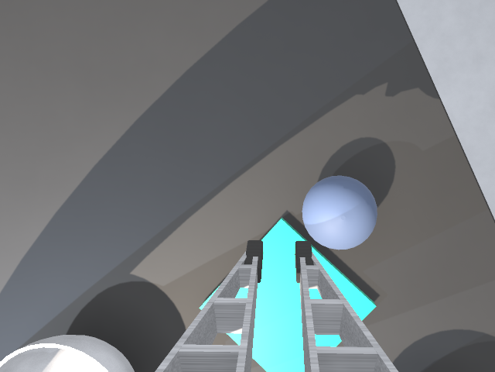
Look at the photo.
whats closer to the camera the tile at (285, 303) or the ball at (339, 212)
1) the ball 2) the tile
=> 1)
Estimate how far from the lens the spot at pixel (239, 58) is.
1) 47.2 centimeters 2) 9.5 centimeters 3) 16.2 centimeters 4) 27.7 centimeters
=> 4)
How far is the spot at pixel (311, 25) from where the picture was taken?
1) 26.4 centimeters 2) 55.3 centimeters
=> 1)
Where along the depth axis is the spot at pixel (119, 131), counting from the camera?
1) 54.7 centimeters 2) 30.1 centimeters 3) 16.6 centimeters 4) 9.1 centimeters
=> 2)
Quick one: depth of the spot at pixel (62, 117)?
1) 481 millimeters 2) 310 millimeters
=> 2)
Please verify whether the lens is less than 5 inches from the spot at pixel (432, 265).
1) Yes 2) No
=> 2)
